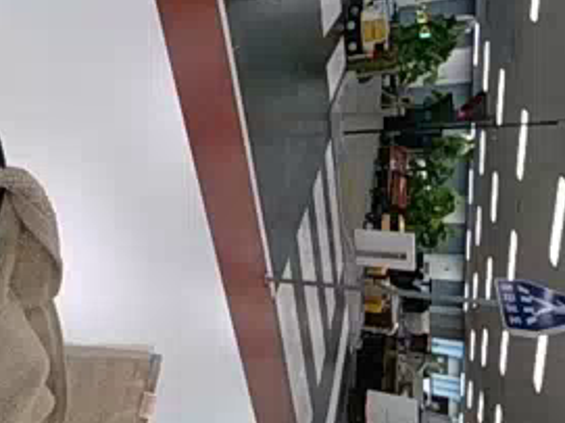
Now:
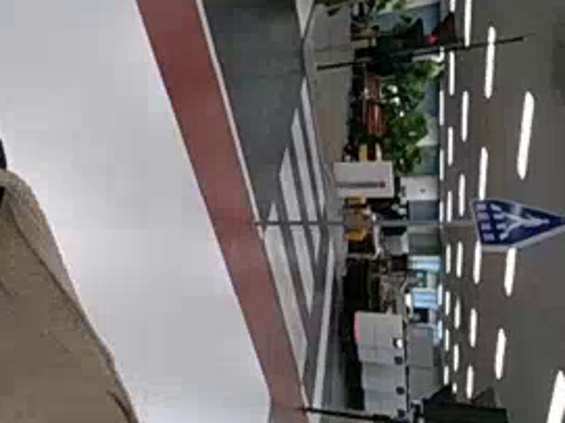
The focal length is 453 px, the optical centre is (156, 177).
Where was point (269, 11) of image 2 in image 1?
[300, 74]
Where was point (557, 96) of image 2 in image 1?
out of view
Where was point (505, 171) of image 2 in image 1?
[536, 258]
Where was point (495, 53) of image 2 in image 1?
[527, 135]
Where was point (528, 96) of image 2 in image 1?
[562, 182]
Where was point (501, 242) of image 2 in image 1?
[528, 327]
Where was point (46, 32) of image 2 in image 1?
[67, 22]
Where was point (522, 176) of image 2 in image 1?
[554, 264]
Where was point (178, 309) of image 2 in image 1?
[169, 327]
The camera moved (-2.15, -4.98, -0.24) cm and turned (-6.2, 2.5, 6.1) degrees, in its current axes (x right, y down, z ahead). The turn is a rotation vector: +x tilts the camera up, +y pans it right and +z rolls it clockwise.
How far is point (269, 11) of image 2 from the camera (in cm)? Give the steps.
Match in image 1: (300, 74)
Lens distortion: small
With the camera's turn undone = (300, 74) rotated by (6.2, -2.5, -6.1) degrees = (268, 8)
Disparity in y = 8 − 11 = -3 px, too small to triangulate
Depth by eye ≈ 486.2 cm
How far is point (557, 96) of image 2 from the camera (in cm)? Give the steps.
Match in image 1: out of view, so can't triangulate
Depth by eye ≈ 493.1 cm
